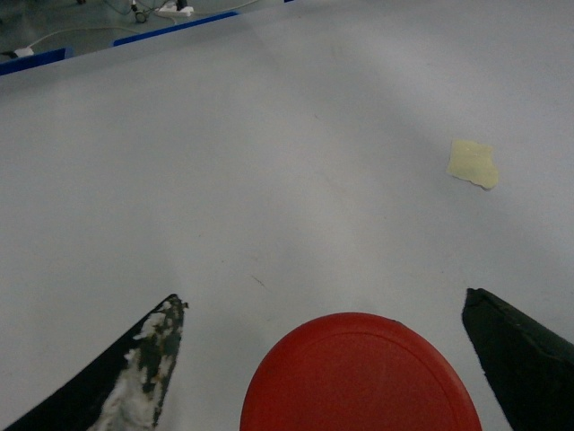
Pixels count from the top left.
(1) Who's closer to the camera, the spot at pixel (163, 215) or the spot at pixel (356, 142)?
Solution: The spot at pixel (163, 215).
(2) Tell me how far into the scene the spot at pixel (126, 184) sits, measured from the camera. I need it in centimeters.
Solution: 18.9 cm.
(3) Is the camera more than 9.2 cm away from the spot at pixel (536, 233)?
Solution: Yes.
